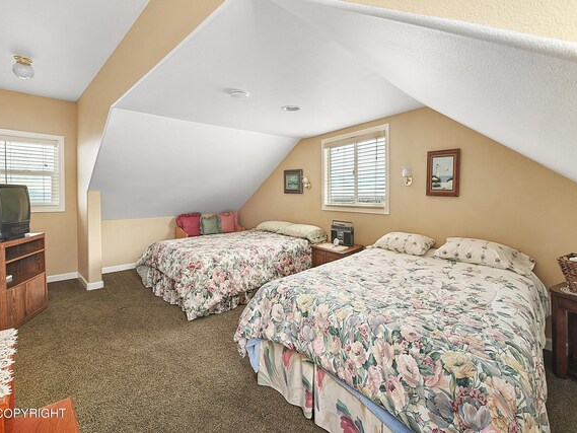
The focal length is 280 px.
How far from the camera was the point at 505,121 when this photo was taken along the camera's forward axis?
134cm

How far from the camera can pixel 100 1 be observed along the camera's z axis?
2.02m

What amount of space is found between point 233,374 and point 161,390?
0.51 meters

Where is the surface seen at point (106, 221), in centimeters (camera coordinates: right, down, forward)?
(-305, 9, 460)

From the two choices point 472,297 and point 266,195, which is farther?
point 266,195

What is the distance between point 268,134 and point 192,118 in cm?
126

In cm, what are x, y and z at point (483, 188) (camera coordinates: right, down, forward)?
(185, -27, 277)

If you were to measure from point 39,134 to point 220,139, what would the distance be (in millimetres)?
2619

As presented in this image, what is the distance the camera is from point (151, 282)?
3.97 meters

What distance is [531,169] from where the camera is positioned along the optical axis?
8.18 feet

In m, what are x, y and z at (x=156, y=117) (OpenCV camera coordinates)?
(-1.54, -1.16, 3.23)

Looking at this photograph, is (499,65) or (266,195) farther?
(266,195)

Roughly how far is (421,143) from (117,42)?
127 inches

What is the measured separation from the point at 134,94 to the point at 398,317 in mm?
2826

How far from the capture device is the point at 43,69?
120 inches

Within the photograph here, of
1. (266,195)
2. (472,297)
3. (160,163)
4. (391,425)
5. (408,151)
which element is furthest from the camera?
(266,195)

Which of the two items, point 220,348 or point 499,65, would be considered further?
point 220,348

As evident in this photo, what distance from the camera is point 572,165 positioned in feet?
5.06

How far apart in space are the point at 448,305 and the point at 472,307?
11 cm

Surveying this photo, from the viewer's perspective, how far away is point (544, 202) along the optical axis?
245 centimetres

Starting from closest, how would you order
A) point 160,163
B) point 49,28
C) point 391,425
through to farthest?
point 391,425
point 49,28
point 160,163

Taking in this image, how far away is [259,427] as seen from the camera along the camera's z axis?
1649 mm

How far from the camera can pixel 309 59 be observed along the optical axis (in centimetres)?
200
